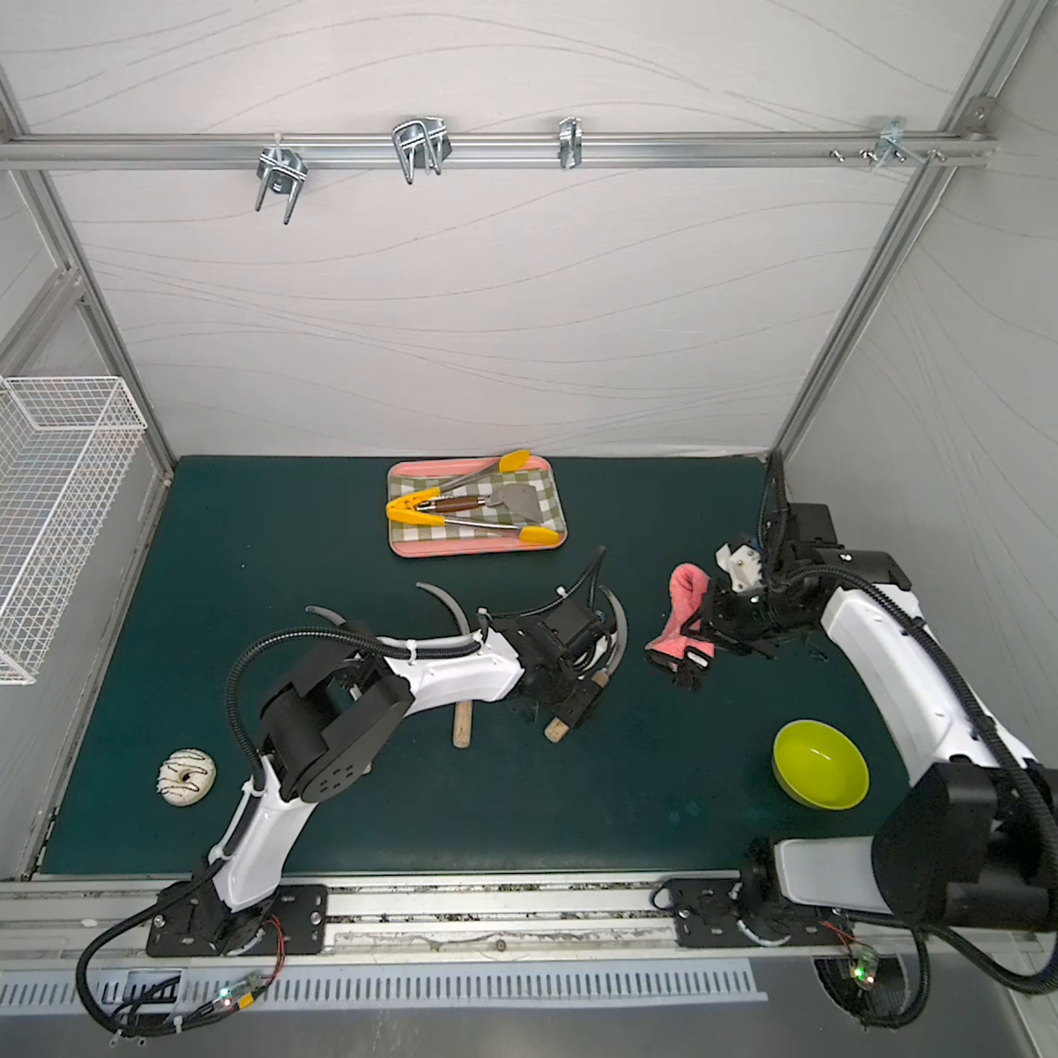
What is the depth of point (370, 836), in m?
0.86
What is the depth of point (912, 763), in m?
0.47
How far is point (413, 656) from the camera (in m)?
0.55
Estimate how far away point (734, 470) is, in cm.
127.3
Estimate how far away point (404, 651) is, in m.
0.56
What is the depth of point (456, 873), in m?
0.79
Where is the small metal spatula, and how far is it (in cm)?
(523, 500), 116.7 cm
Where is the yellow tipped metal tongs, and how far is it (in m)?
(403, 509), 1.116 m
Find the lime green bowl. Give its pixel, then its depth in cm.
(820, 766), 86.6 cm
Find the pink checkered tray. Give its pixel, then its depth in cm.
(458, 504), 113.4 cm
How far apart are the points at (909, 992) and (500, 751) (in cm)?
51.1
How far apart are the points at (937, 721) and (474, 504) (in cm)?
76.0
